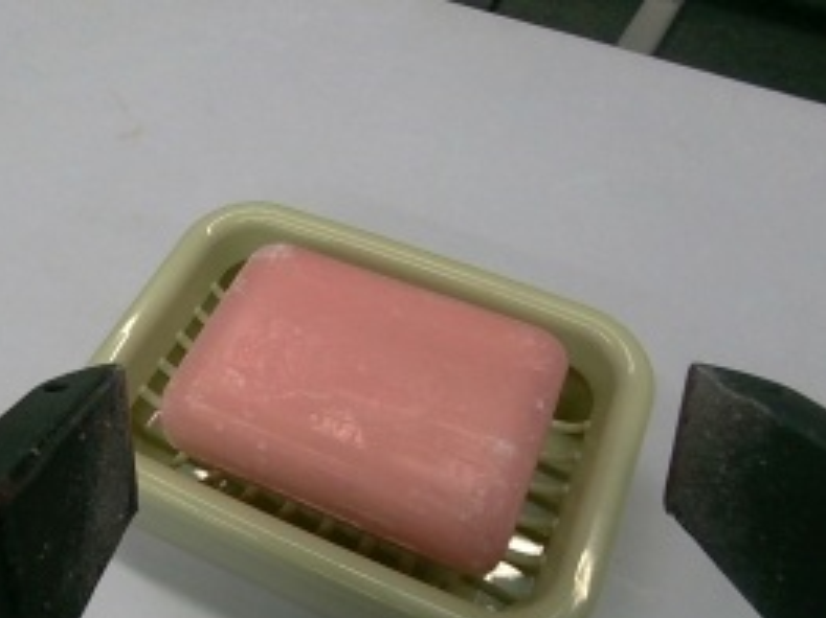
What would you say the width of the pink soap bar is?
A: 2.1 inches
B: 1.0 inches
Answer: A
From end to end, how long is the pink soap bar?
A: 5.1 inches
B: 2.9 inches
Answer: B
